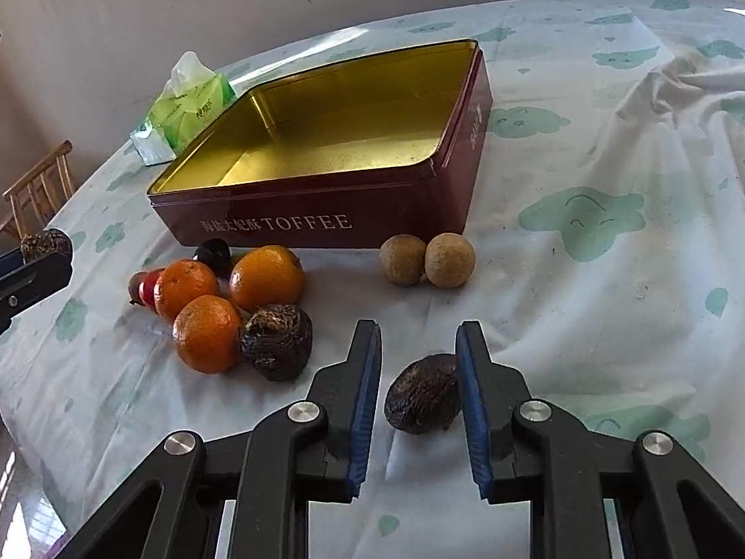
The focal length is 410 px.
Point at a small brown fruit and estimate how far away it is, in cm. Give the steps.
Pixel: (450, 254)
Edge pixels: (449, 233), (449, 288)
Apparent span = 288 − 233 = 55 px
Physical span ≈ 2.5 cm
Distance = focal length × physical span / apparent span = 410 × 2.5 / 55 = 18.6 cm
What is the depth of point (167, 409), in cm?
17.8
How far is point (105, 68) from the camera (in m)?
1.10
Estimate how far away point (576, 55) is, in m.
0.35
